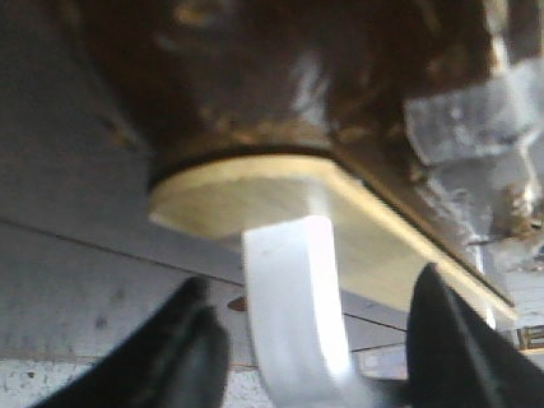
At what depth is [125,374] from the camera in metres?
0.09

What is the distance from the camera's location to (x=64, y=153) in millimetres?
79

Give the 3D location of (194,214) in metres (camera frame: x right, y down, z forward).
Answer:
(-0.011, 0.002, 0.089)

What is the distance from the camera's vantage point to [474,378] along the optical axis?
9.0 centimetres

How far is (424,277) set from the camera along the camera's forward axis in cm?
11.7

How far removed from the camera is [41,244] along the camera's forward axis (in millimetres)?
109

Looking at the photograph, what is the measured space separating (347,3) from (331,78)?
0.039 ft

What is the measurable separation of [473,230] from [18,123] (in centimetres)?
8.5

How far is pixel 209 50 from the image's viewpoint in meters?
0.06

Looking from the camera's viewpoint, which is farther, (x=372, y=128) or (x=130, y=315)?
(x=130, y=315)

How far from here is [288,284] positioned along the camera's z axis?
0.308ft

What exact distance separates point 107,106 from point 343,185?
33mm

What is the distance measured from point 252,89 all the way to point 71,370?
217mm

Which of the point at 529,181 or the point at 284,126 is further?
the point at 529,181

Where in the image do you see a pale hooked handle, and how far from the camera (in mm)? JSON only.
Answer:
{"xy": [302, 315], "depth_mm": 93}

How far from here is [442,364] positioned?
10.1 centimetres

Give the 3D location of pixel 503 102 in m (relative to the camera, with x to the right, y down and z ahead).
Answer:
(0.028, -0.012, 0.073)

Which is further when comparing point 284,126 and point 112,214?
point 112,214
